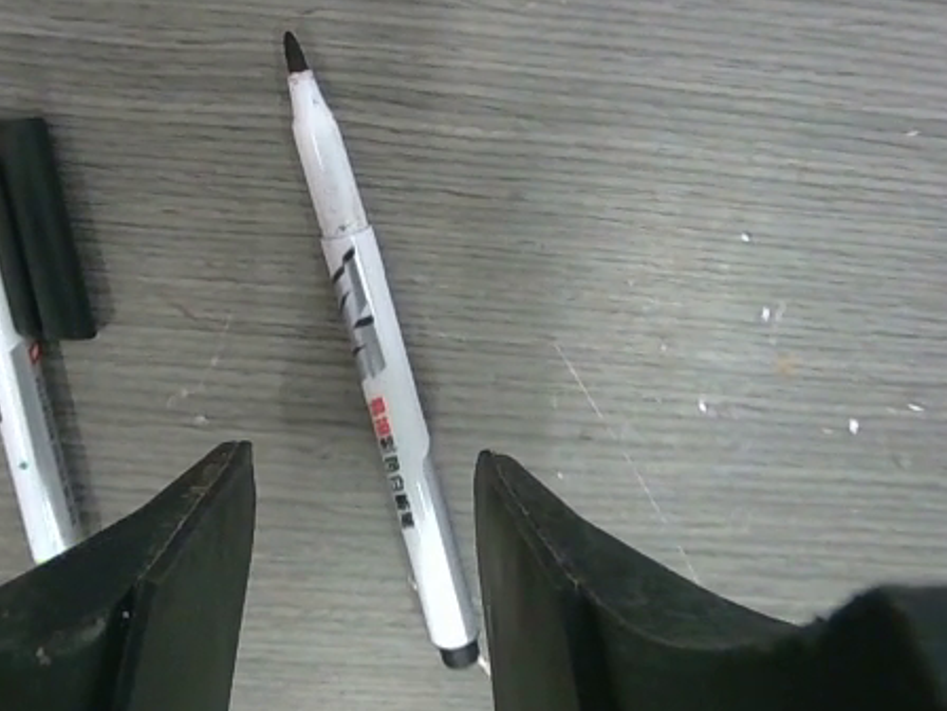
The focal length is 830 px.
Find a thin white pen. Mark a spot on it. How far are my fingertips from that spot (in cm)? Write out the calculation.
Where the fingertips would meet: pixel (360, 466), depth ≈ 14.9 cm
Thin white pen: pixel (351, 250), depth ≈ 15.4 cm
Ahead = object depth − fingertip depth = 15.4 − 14.9 = 0.5 cm
Right of the fingertips ≈ -0.2 cm
Down from the fingertips ≈ -3.9 cm
Total distance = √(ahead² + right² + down²) = √(0.5² + (-0.2)² + (-3.9)²) = 3.9 cm
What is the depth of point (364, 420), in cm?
17.1
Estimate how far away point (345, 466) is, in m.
0.17
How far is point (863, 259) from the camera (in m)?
0.16
